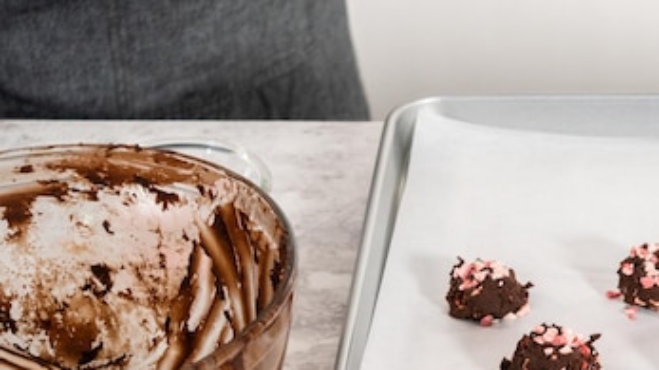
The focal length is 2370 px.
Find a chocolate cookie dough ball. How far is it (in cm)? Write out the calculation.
Pixel: (553, 363)
Endpoints: (500, 369), (597, 359)
Span in pixels = √((597 - 500)² + (369 - 359)²) = 98 px
Real span ≈ 5.2 cm
Depth = focal length · real span / span in pixels = 2370 · 5.2 / 98 = 125.8 cm
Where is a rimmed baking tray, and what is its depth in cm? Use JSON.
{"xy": [570, 259], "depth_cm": 140.0}
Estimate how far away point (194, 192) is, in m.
1.244
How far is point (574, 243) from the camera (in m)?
1.411
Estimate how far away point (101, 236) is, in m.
1.254
